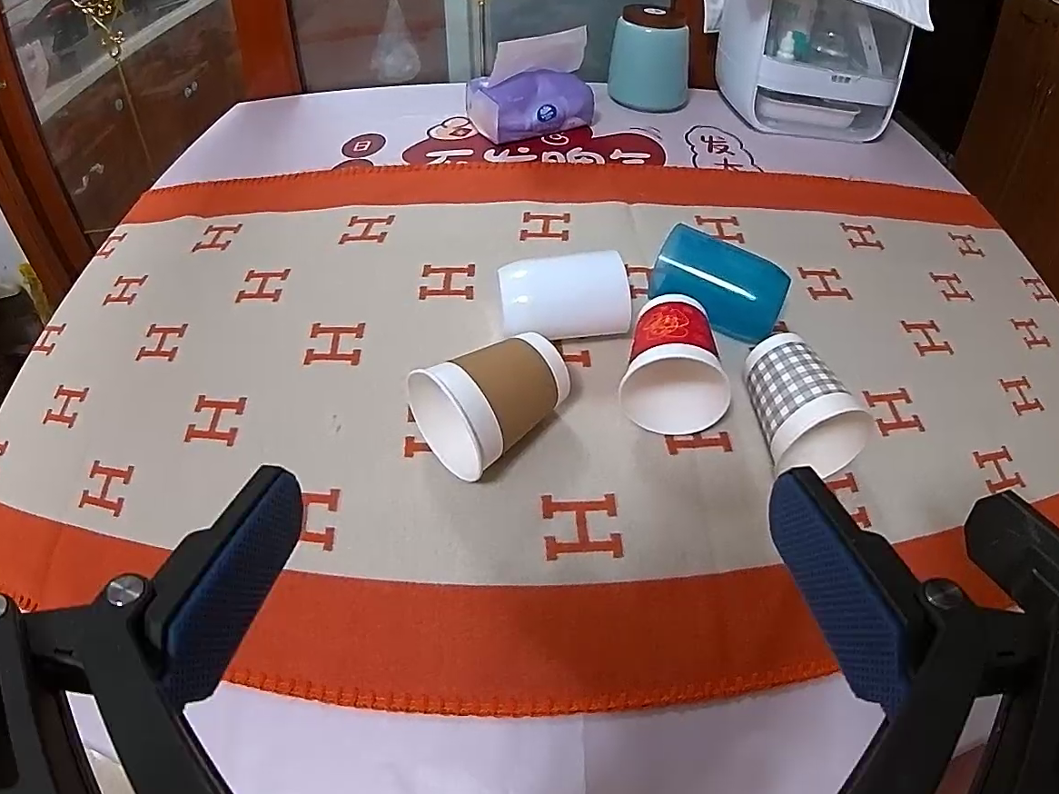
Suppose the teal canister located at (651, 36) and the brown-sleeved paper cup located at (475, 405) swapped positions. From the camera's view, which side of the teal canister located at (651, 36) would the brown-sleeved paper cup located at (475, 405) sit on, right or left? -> right
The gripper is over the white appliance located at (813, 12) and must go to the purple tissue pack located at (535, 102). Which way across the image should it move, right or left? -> left
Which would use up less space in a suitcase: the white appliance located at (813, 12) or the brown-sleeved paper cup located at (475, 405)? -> the brown-sleeved paper cup
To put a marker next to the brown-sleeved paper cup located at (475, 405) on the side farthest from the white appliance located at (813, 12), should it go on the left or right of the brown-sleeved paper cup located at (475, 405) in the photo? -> left
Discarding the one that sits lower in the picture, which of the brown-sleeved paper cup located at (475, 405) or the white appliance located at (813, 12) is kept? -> the white appliance
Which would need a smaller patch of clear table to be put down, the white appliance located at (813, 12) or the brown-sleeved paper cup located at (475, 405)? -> the brown-sleeved paper cup
